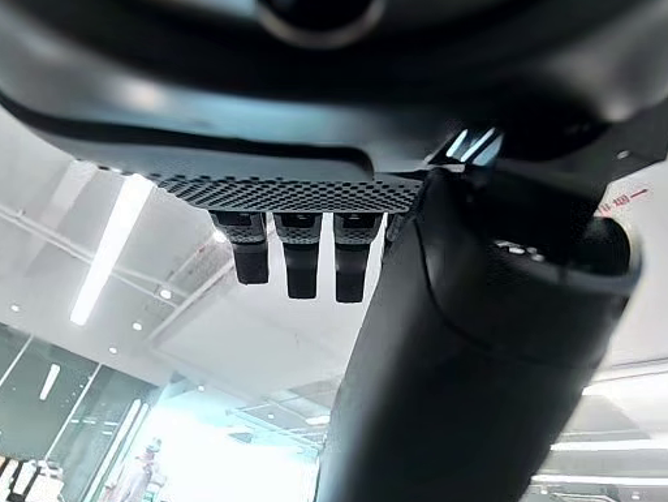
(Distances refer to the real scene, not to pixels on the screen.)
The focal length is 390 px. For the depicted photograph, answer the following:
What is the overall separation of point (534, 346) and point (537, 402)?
1.1 cm

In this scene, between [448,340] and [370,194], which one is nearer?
[448,340]

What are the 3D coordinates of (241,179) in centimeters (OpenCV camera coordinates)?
(-1.8, -1.4, 7.7)

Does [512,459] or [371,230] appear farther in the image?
[371,230]

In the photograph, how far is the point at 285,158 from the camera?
66 millimetres

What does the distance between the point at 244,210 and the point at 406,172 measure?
0.05m

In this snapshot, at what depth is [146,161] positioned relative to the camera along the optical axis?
0.225 feet

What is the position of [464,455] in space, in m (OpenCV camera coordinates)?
(0.022, 0.035, 0.064)

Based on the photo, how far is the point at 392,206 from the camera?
92 millimetres

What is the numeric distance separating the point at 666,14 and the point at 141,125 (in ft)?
0.22

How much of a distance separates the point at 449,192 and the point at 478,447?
0.139 ft

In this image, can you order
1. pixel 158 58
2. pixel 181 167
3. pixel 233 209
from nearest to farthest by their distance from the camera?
pixel 158 58, pixel 181 167, pixel 233 209

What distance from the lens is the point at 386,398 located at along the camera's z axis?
67 mm

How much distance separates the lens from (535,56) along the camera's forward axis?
5.0 centimetres

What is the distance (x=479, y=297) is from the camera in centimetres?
5.9

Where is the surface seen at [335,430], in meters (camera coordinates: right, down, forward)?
(0.000, 0.038, 0.080)

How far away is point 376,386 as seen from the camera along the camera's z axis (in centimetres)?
6.9

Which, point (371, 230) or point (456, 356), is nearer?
point (456, 356)

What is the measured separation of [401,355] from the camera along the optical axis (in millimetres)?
65

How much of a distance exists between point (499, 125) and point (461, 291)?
24 mm

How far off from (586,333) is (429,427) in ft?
0.09

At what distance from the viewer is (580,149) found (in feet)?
0.18

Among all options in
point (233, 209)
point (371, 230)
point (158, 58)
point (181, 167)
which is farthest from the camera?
point (371, 230)
